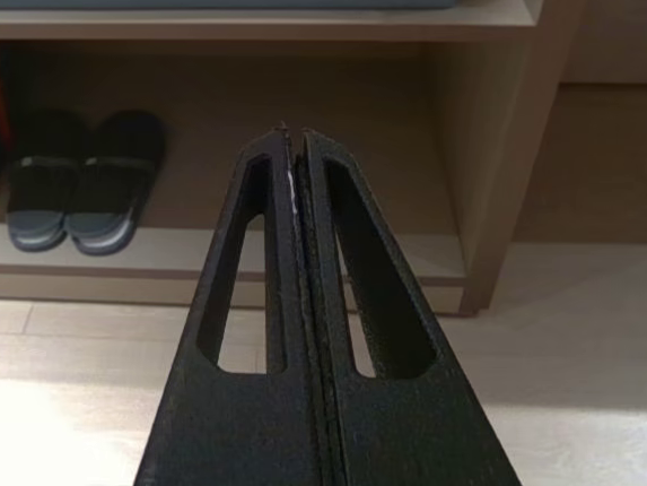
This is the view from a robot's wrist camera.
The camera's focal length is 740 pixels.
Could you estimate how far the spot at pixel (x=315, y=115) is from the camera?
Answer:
1144 mm.
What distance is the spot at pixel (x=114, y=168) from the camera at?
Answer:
1002 mm.
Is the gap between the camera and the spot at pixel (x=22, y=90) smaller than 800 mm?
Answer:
Nope.
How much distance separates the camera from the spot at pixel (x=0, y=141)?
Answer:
1013 mm.
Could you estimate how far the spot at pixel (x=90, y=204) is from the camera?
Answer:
954 mm.
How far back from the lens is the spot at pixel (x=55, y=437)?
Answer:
841 mm.
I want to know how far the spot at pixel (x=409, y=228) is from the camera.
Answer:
995 mm.
